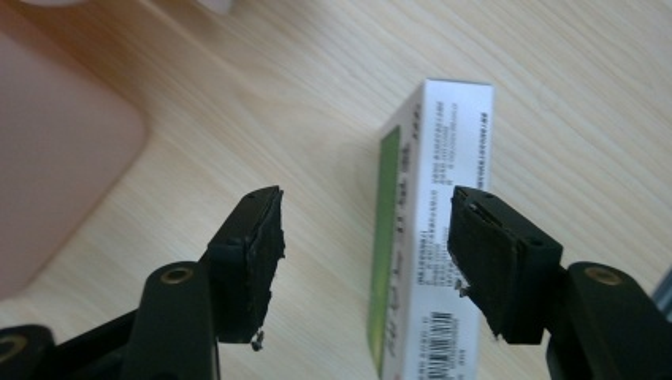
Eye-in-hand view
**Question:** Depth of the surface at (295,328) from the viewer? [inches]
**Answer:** ~8.9 in

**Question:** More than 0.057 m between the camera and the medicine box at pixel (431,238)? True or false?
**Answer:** True

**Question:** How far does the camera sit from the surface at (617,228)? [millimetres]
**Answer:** ~233 mm

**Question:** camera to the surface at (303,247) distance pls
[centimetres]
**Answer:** ~22.6 cm

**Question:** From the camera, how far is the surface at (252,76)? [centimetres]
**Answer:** ~22.6 cm

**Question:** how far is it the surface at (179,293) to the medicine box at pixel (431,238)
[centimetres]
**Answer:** ~9.6 cm

